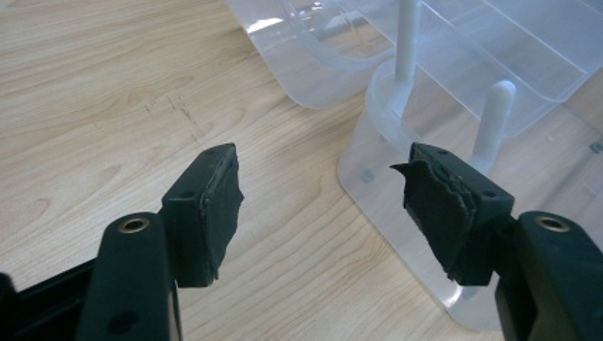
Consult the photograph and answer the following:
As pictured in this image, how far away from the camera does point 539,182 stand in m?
0.304

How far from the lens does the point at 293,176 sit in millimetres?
263

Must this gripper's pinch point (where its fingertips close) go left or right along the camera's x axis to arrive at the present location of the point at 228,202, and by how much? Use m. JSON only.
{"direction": "left", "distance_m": 0.032}

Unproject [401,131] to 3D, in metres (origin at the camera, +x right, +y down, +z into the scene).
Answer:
(0.057, -0.022, 0.176)

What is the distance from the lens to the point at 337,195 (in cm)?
26.1

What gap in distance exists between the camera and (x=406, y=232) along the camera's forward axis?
25.3 cm

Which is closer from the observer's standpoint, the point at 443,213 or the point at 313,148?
the point at 443,213

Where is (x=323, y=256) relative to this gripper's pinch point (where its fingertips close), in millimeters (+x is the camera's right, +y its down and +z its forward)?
(7, 63, 123)

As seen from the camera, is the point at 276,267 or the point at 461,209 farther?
the point at 276,267

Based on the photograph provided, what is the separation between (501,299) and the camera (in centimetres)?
7.2

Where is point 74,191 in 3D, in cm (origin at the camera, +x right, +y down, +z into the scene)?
(-16.9, 1.5, 22.8)

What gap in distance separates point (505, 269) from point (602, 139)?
1.343 feet

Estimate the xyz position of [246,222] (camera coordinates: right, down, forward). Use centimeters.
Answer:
(-4.2, 4.0, 23.8)

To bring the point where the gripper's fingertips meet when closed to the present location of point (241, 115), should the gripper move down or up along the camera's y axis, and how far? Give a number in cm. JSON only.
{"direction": "up", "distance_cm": 5.3}

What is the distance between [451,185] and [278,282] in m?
0.167

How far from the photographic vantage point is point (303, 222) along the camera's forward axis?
0.245 m

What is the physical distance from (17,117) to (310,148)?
242 mm

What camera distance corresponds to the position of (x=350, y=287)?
227 mm

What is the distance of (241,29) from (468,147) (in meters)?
0.270

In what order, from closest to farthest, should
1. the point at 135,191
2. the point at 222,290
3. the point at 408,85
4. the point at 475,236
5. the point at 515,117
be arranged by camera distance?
the point at 475,236 → the point at 515,117 → the point at 408,85 → the point at 222,290 → the point at 135,191

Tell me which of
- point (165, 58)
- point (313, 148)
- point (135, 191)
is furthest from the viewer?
point (165, 58)

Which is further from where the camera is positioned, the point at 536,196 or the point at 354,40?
the point at 354,40

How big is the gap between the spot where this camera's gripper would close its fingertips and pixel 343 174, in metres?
0.157

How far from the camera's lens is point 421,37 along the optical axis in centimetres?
15.9

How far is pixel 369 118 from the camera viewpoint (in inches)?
7.77

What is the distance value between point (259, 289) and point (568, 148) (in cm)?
35.8

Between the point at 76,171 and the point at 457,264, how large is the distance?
0.871ft
